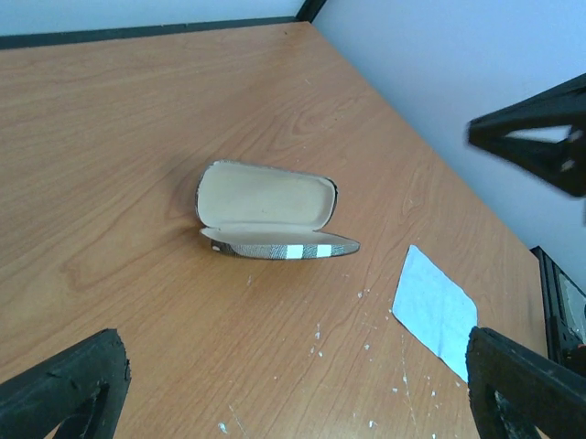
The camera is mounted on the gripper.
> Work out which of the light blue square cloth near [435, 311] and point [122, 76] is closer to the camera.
Point [122, 76] is closer.
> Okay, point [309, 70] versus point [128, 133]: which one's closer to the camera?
Point [128, 133] is closest.
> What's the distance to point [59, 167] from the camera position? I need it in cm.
27.1 centimeters from the camera.
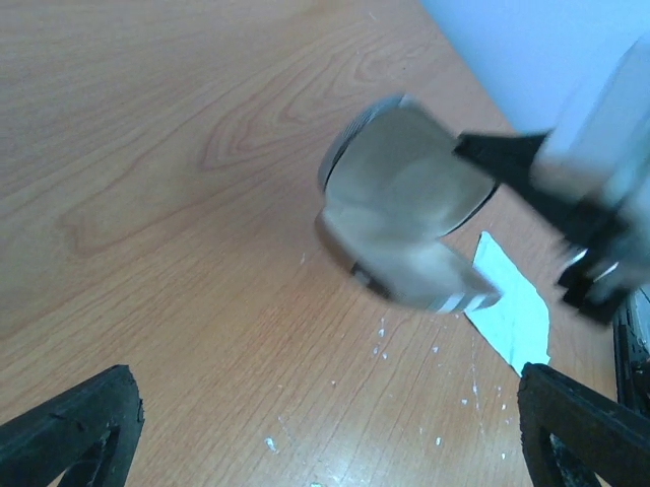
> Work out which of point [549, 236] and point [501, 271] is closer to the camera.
Point [501, 271] is closer.
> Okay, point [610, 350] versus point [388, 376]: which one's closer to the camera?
Point [388, 376] is closest.
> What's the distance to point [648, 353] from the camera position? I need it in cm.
60.7 centimeters from the camera.
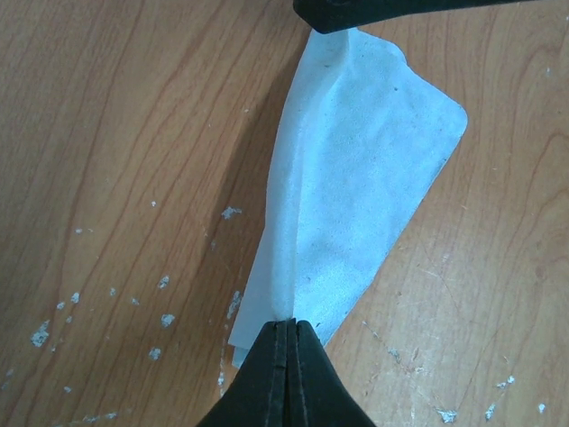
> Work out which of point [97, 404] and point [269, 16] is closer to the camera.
Point [97, 404] is closer.
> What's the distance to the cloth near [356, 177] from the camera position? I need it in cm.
14.1 centimeters from the camera.
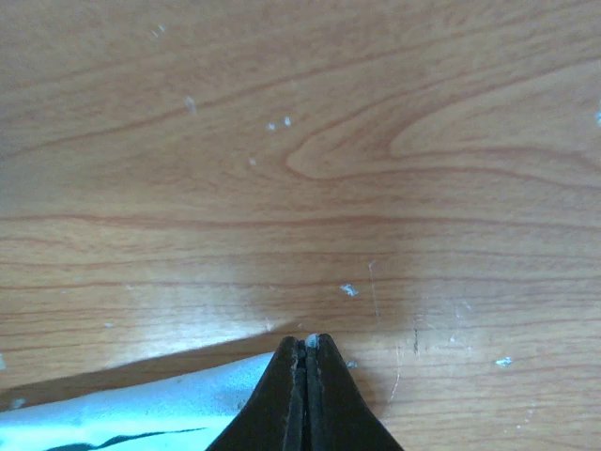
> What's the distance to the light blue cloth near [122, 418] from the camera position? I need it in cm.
10.9 centimeters from the camera.
